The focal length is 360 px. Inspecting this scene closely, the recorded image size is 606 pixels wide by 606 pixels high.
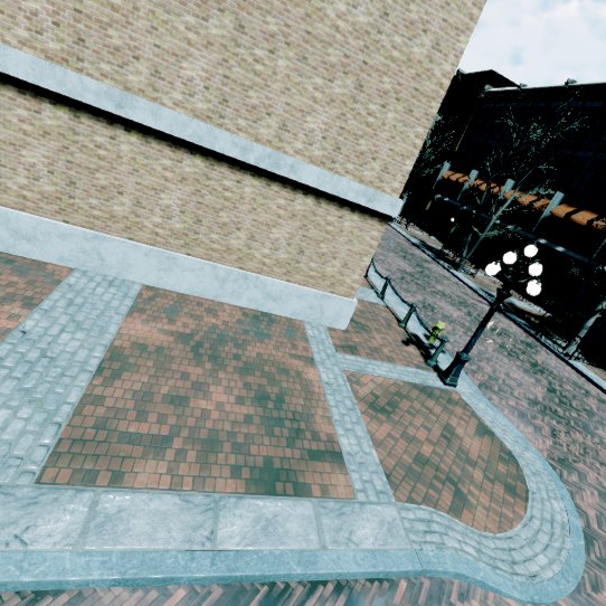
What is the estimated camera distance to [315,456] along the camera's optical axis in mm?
5246

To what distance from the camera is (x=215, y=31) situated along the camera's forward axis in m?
6.41

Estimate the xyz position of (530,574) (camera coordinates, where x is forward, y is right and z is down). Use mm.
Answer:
(4648, 3206, 3813)

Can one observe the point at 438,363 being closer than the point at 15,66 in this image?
No

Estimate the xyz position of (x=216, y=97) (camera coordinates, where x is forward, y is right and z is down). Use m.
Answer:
(6.84, -1.55, -3.72)

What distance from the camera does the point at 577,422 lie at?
31.3 ft

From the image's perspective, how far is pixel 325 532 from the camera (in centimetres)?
419

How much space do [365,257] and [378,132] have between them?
2.70 m

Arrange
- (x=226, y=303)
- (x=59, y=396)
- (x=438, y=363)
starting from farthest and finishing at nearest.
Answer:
1. (x=438, y=363)
2. (x=226, y=303)
3. (x=59, y=396)

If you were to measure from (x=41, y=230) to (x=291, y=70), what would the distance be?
223 inches

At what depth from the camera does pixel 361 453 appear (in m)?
5.57

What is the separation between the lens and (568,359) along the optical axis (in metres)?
14.0

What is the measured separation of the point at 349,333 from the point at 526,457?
4.80 metres

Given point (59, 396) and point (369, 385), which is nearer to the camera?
point (59, 396)

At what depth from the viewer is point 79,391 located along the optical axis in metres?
4.94

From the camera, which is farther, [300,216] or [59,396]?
[300,216]

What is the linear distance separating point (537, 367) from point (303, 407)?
10608 mm

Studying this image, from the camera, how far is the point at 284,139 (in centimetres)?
730

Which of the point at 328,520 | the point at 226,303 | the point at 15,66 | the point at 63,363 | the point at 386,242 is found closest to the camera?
the point at 328,520

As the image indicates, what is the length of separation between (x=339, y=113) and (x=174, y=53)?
9.97 feet

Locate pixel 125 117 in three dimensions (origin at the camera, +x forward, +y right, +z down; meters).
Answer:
(6.80, -3.14, -3.29)

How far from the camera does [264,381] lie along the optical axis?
253 inches

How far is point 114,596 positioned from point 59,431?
1986 millimetres
